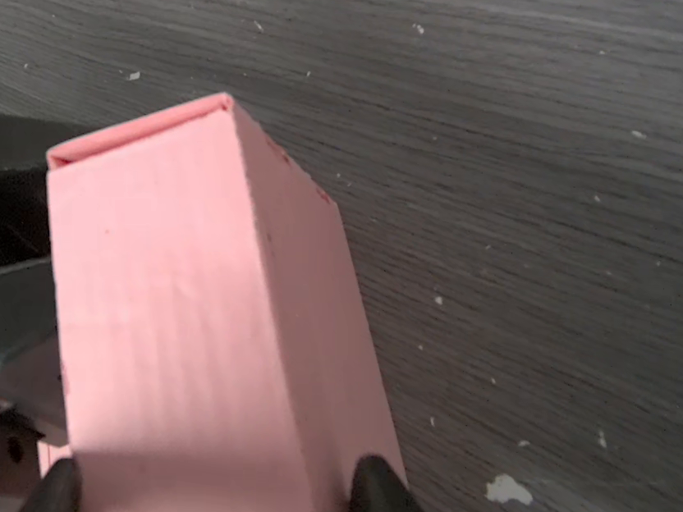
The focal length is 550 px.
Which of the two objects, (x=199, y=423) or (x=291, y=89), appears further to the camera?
(x=291, y=89)

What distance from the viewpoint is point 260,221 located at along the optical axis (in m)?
0.089

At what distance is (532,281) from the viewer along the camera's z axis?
17.5 centimetres

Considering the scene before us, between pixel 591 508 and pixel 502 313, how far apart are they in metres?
0.048

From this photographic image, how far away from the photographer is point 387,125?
18.9cm

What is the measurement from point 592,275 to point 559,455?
0.046 metres

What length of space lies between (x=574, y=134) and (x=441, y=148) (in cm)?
3.6

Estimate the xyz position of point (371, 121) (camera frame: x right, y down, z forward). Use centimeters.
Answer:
(0.9, -4.3, 19.1)

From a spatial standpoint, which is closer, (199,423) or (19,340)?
(199,423)

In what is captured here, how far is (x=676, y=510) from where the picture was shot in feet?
0.539

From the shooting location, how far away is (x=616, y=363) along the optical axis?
0.554ft

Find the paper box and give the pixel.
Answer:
(176,270)

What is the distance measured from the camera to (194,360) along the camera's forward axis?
85 mm

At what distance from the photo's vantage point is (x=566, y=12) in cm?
17.6

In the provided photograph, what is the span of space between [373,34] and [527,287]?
9.1 cm

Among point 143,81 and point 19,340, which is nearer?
point 19,340

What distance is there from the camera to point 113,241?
91 mm

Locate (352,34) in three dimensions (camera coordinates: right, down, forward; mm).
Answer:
(3, -75, 194)
